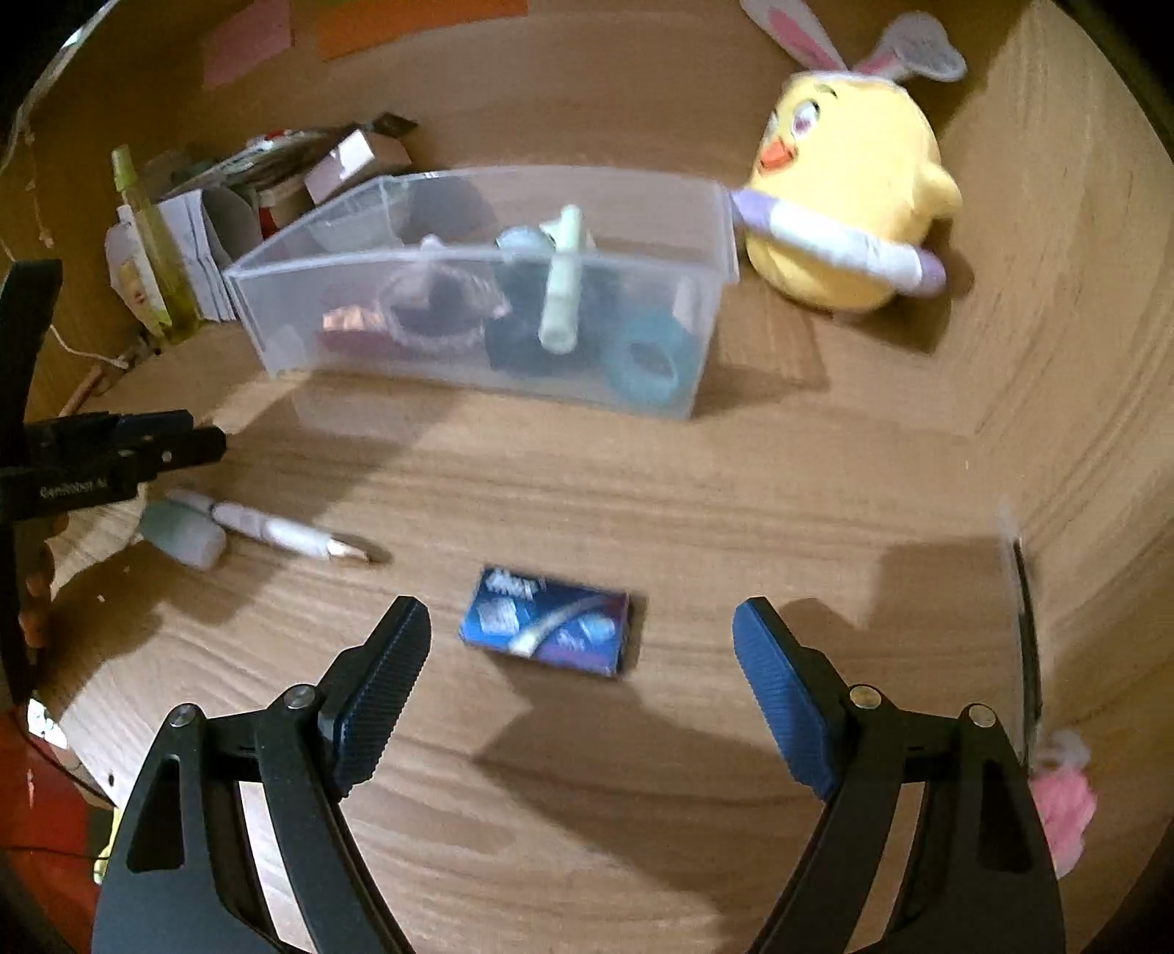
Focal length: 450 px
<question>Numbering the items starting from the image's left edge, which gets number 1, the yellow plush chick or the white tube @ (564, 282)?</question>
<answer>The white tube</answer>
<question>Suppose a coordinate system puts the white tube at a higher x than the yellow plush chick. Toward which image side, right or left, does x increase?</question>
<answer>Left</answer>
